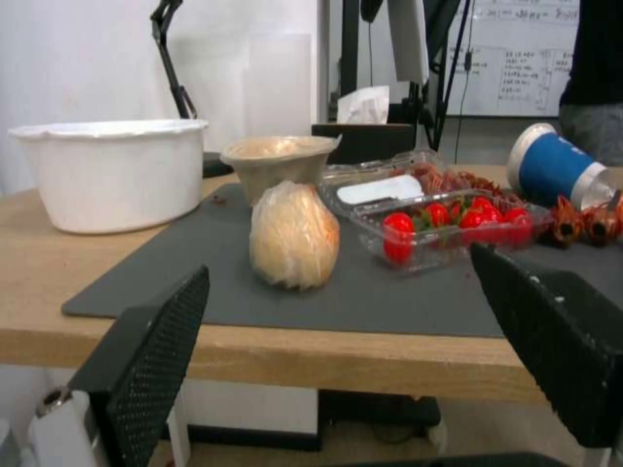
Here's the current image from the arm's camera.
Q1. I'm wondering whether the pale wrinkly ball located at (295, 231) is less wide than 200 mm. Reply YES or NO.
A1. YES.

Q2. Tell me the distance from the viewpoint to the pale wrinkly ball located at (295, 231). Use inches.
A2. 9.6 in.

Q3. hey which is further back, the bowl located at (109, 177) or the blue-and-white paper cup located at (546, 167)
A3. The blue-and-white paper cup.

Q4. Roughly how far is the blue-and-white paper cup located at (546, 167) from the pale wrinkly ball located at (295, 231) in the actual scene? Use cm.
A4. 42.9 cm.

